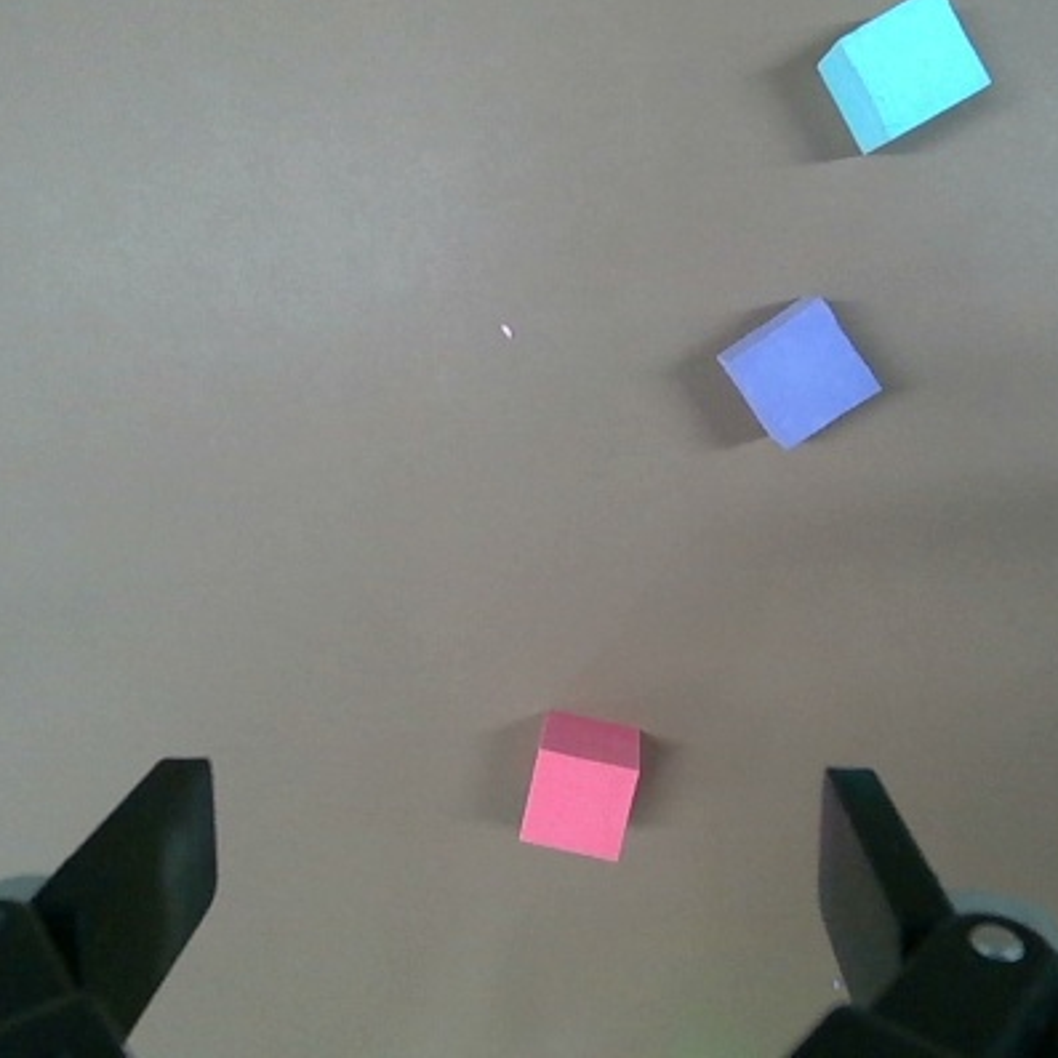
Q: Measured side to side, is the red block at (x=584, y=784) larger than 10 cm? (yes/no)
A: No
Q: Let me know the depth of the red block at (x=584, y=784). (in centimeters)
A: I'd say 61.1 cm.
